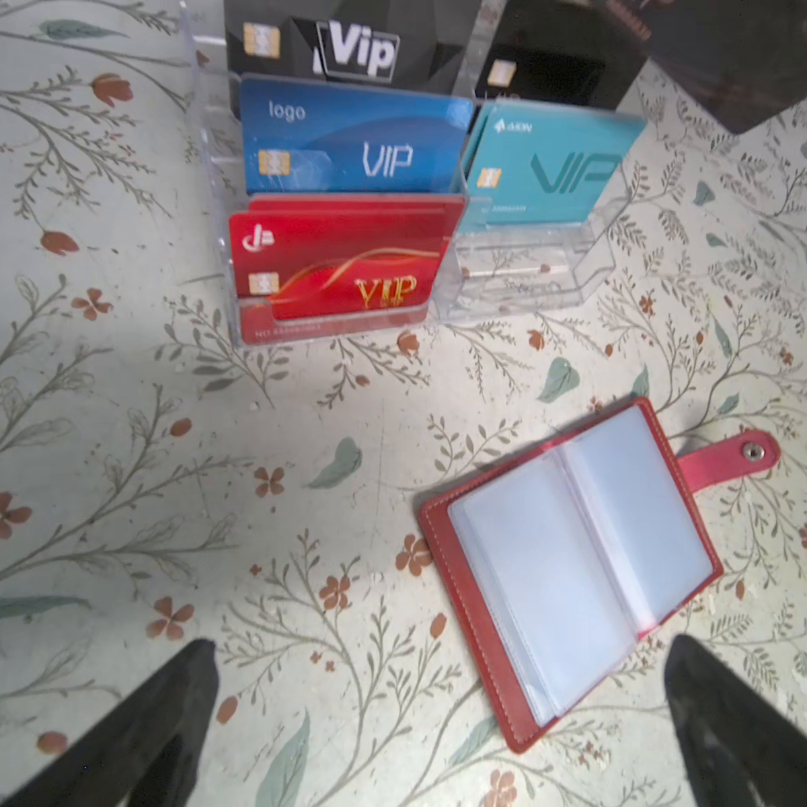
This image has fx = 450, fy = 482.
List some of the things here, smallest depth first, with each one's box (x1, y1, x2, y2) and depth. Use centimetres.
- blue VIP card: [239, 75, 473, 193]; 15.7 cm
- black VIP card: [225, 0, 481, 94]; 16.5 cm
- red VIP card: [229, 197, 463, 319]; 17.4 cm
- black VIP card: [475, 0, 646, 110]; 19.0 cm
- blue VIP card: [465, 100, 646, 229]; 20.6 cm
- clear acrylic card stand: [181, 0, 629, 345]; 25.3 cm
- red card holder wallet: [419, 397, 780, 753]; 25.4 cm

